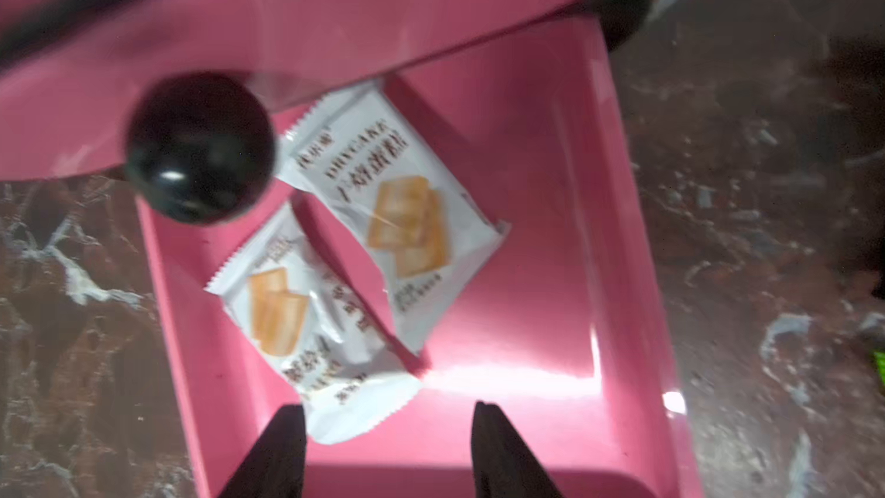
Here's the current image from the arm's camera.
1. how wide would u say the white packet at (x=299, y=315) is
4.3 centimeters
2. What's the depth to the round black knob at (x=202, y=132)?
7.5 centimeters
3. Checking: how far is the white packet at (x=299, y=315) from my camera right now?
15.2 centimeters
